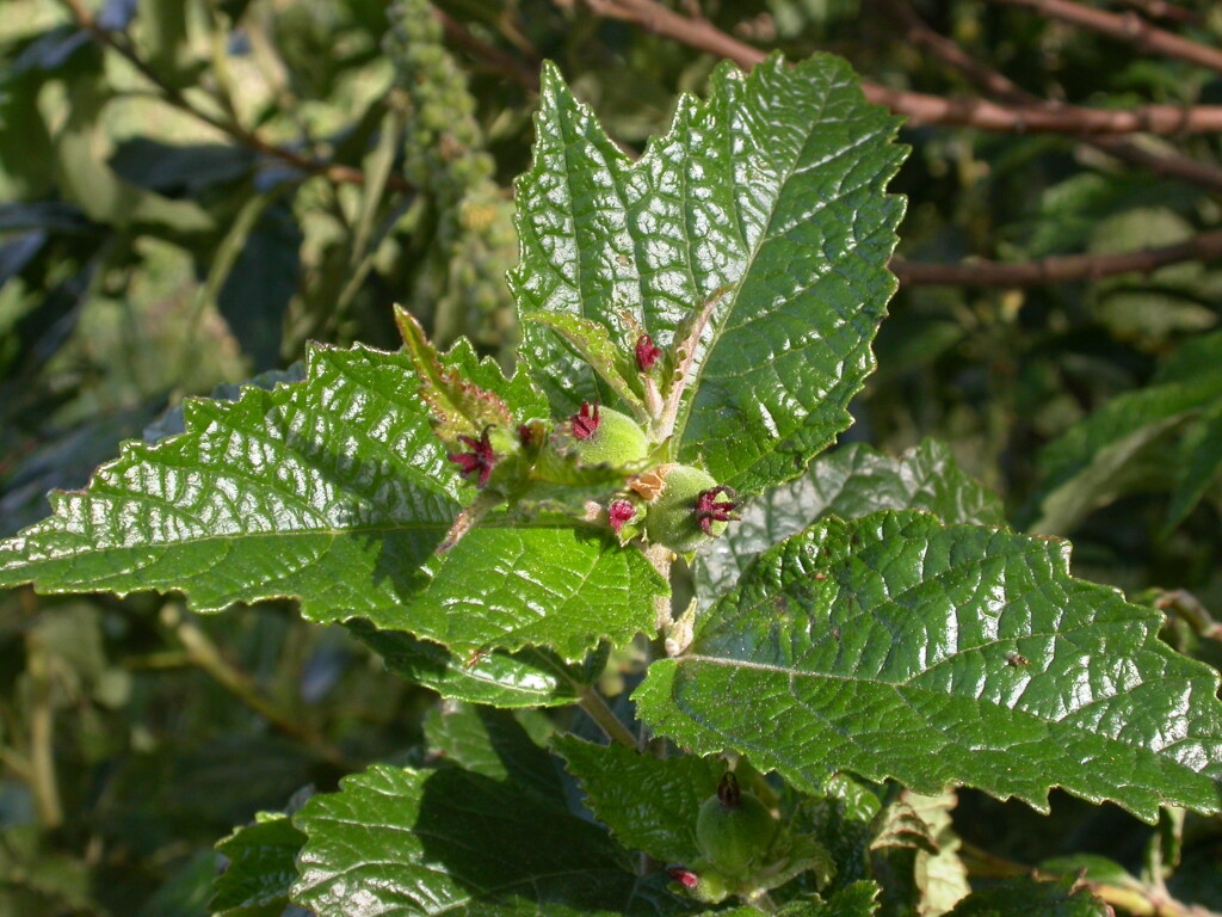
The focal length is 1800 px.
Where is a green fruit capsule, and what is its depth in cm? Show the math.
Pixel: (733, 826)
Edge pixels: (730, 773), (735, 873)
Size in pixels = √((735 - 730)² + (873 - 773)²) = 100 px
Actual size ≈ 1.4 cm
Depth = focal length · actual size / size in pixels = 1800 · 1.4 / 100 = 25.2 cm
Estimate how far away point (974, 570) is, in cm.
25.0
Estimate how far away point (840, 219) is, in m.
0.27
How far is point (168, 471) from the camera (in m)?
0.25
